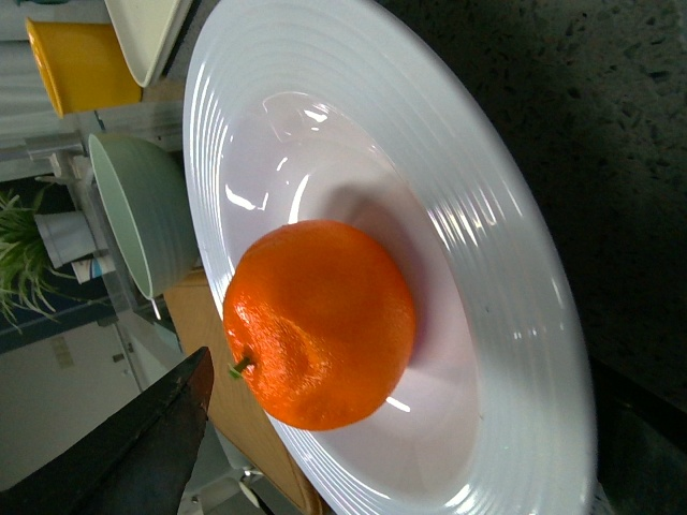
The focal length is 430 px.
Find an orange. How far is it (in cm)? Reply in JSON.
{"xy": [320, 311], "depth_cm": 12.6}
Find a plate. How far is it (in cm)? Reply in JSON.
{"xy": [505, 370], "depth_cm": 9.2}
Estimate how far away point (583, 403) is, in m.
0.075
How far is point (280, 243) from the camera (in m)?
0.139
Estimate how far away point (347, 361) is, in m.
0.126
